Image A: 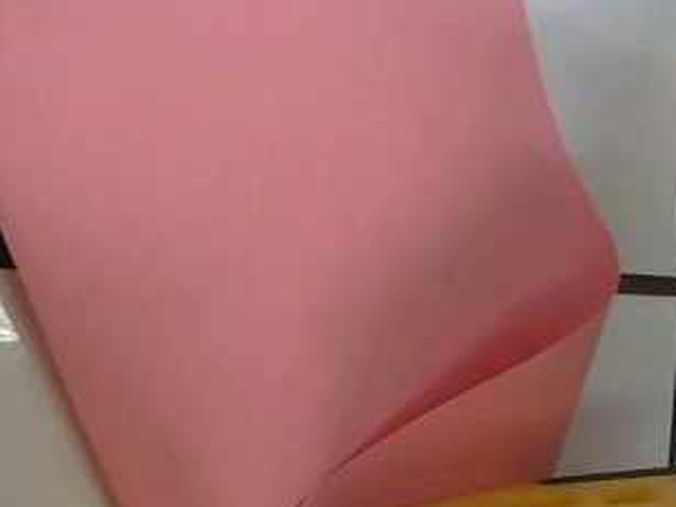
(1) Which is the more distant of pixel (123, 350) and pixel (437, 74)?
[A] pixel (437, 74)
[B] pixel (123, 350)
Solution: A
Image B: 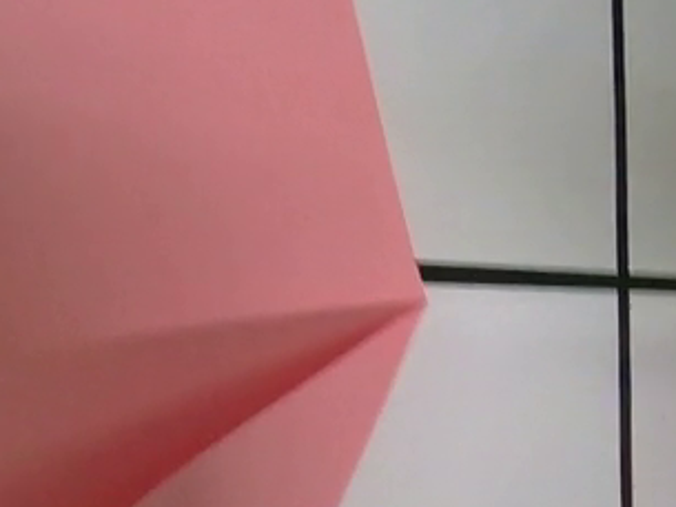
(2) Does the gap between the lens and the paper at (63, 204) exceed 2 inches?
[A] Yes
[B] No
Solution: A
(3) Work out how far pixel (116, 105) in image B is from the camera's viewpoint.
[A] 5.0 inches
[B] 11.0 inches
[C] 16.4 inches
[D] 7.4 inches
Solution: A
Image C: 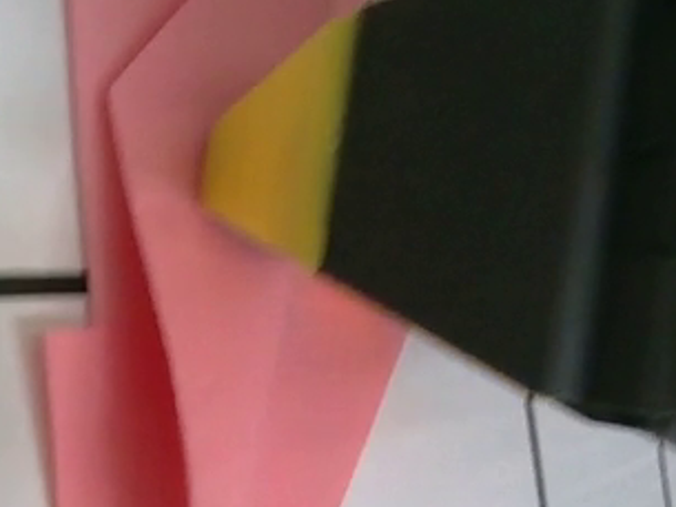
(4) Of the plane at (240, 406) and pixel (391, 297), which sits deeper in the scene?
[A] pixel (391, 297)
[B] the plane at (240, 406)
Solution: B
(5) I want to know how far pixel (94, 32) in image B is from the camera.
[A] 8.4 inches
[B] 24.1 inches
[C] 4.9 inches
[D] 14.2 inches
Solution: C
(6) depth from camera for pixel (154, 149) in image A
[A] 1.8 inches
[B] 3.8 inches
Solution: B
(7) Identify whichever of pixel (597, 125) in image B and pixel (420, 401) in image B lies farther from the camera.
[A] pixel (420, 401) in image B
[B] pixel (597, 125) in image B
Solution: B
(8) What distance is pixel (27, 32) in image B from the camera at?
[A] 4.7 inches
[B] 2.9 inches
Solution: A
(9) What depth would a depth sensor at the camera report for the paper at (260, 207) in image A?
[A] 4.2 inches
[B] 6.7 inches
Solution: A
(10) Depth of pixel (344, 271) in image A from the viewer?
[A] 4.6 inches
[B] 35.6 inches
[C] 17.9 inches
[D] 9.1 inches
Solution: A
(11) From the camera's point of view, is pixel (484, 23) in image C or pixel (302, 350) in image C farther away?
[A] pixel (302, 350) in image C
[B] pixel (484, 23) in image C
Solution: A
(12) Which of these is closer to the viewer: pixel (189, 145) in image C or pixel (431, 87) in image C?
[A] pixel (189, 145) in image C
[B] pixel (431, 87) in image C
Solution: B
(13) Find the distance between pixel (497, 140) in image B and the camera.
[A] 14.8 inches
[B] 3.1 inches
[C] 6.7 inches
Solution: C
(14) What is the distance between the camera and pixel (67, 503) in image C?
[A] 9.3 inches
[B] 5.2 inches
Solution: B
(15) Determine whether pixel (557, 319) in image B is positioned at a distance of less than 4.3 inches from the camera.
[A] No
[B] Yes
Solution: A
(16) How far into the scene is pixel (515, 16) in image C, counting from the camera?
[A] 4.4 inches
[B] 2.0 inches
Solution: A
